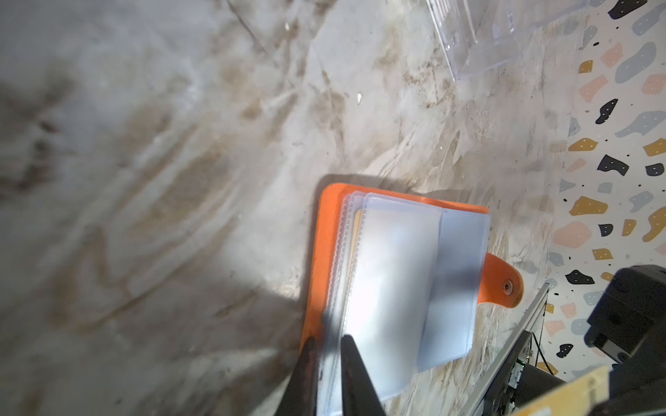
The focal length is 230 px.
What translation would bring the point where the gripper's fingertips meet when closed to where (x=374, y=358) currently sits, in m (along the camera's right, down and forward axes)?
(0.023, 0.011, 0.016)

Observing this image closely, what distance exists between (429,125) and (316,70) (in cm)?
8.3

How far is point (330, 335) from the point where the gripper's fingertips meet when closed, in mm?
7

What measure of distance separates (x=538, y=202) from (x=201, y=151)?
0.473 metres

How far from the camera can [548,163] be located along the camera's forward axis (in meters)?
0.368

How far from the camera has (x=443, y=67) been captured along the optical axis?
138mm

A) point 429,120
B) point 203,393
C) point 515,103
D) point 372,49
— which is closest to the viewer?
point 203,393

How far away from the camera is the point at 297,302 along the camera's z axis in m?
0.092

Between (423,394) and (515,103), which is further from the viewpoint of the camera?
(515,103)

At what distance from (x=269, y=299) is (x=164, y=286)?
0.108ft

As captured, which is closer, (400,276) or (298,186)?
(298,186)

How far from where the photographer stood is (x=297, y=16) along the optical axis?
0.077 metres

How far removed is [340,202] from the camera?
0.293ft

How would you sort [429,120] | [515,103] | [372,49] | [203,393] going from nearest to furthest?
[203,393], [372,49], [429,120], [515,103]

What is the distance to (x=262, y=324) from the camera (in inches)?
3.28

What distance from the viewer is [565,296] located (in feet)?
1.794

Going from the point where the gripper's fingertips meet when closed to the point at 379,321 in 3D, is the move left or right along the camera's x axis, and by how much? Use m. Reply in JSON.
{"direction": "right", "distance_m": 0.024}

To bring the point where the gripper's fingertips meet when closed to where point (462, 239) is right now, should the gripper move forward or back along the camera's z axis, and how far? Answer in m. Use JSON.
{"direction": "forward", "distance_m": 0.051}

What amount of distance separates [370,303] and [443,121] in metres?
0.115

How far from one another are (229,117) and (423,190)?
11.3 centimetres

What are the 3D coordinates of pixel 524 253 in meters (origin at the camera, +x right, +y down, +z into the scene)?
(0.291, 0.049, 0.346)

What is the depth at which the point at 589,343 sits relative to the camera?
0.538 ft

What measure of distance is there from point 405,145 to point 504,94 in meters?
0.158

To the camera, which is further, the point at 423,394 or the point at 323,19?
the point at 423,394

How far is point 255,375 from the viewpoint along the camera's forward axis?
0.084 metres

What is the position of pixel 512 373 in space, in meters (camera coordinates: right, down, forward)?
(0.275, 0.215, 0.346)

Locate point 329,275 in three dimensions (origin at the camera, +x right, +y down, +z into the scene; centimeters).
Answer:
(0.1, 2.1, 9.1)
